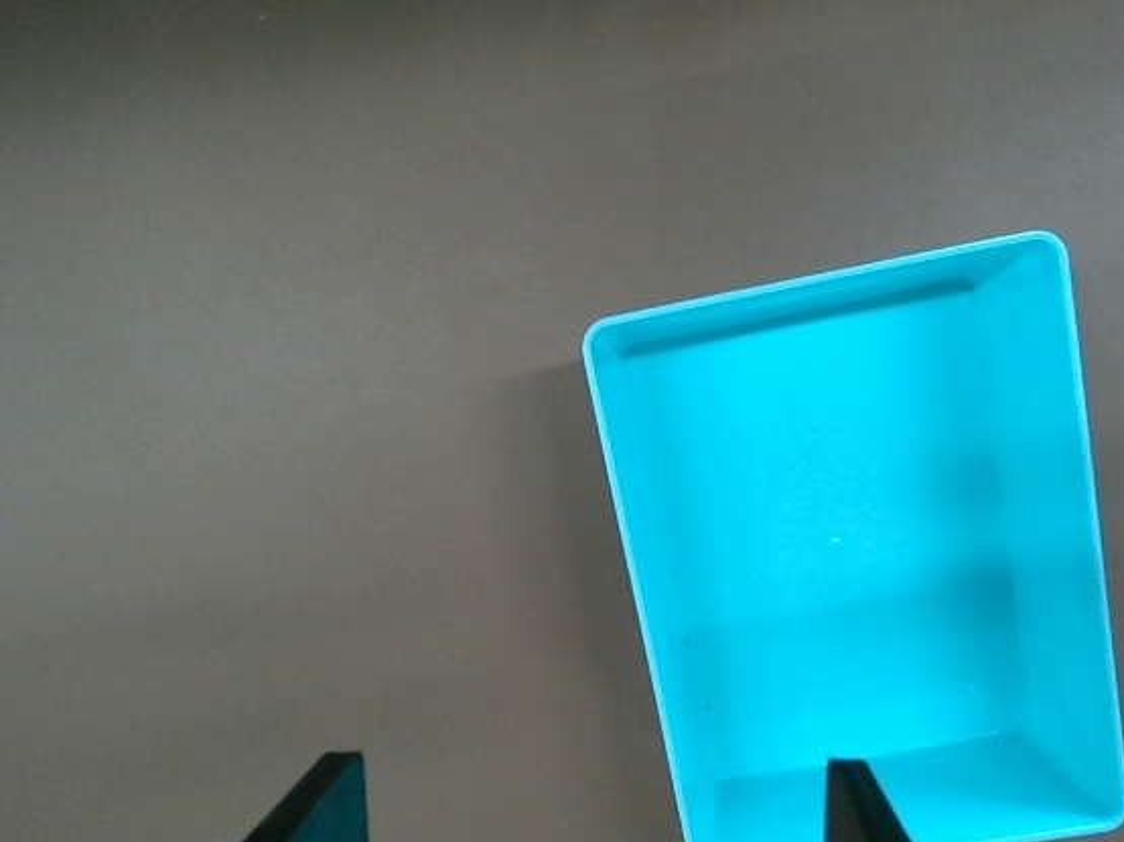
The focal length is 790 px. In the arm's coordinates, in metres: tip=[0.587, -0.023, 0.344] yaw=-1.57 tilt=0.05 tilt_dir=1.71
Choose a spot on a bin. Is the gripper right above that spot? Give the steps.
Bin: pixel (853, 526)
Going straight down, the gripper lands at: (661, 516)
Gap right in the image: about 0.123 m
Gap up in the image: about -0.007 m
Image right, in the arm's axes = (cos(yaw), sin(yaw)) = (cos(-1.57), sin(-1.57)) = (0.001, -1.000)
Image up, in the arm's axes = (-sin(yaw), cos(yaw)) = (1.000, 0.001)
Move = gap right * image right + gap up * image up = 0.123 * (0.001, -1.000) + (-0.007) * (1.000, 0.001) = (-0.007, -0.123) m
Goal = tip + move = (0.587, -0.023) + (-0.007, -0.123) = (0.580, -0.146) m
Distance to move = sqrt((-0.007)^2 + (-0.123)^2) = 0.123 m
Lined up (within 0.02 m)? 0.123 >= 0.02, so no
